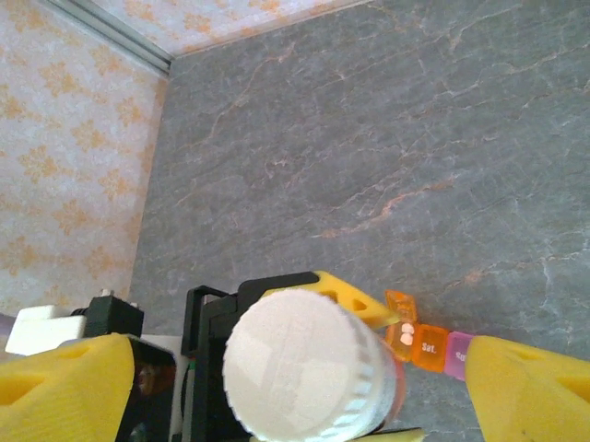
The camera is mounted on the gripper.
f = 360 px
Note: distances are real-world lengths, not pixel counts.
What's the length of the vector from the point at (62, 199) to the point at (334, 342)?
Roughly 0.636 m

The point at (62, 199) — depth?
Roughly 0.587 m

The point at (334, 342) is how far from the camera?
Roughly 0.095 m

